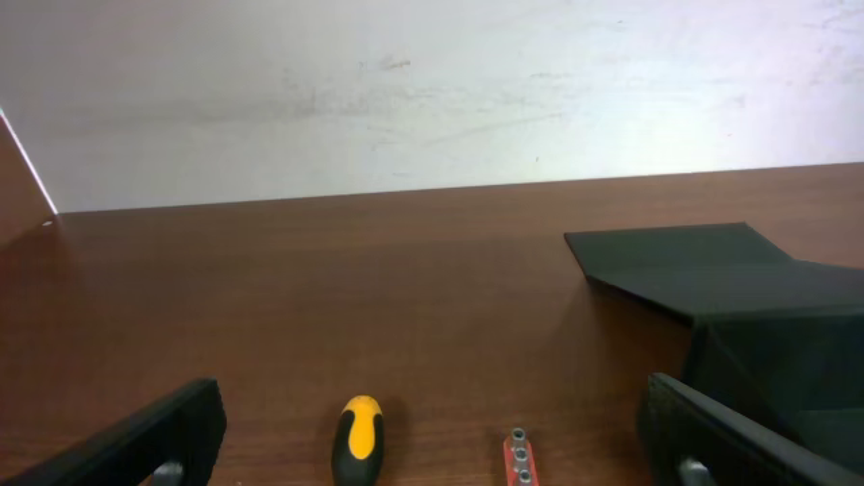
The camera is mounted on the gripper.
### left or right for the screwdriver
For the screwdriver, it's left.

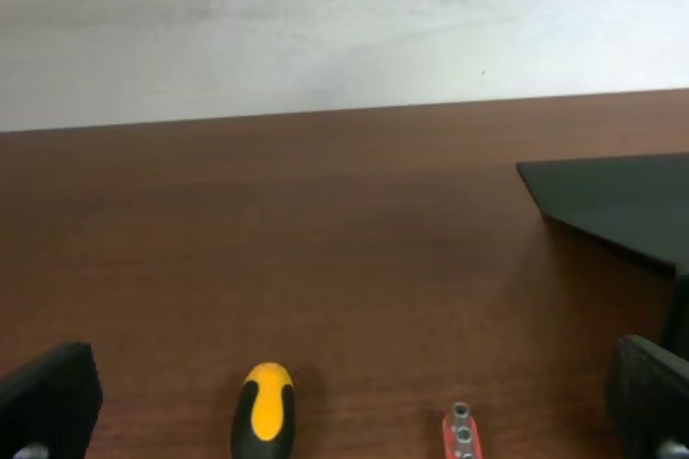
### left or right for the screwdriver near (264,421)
For the screwdriver near (264,421), it's left.

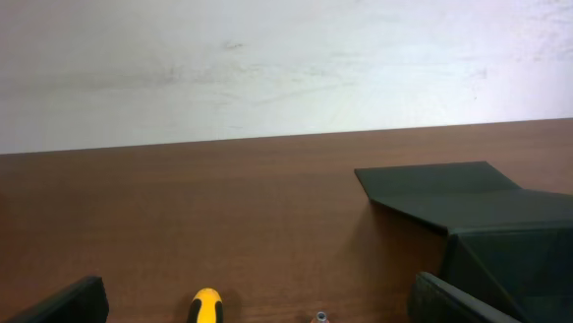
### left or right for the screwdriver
For the screwdriver, it's left.

